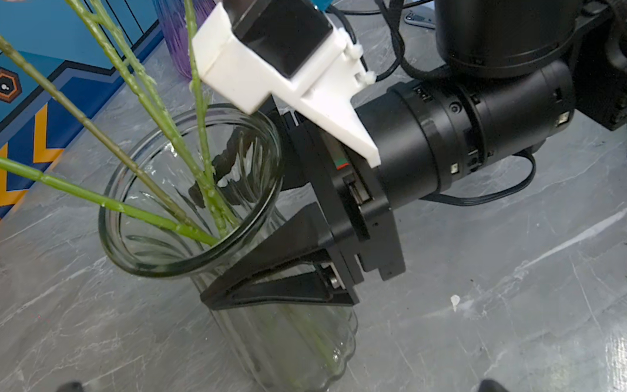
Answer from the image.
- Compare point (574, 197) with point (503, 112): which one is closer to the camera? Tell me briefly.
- Point (503, 112) is closest.
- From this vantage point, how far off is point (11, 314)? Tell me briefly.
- Point (11, 314) sits about 43.7 cm away.
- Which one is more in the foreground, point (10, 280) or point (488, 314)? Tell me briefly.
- Going with point (488, 314).
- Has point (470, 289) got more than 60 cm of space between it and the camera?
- No
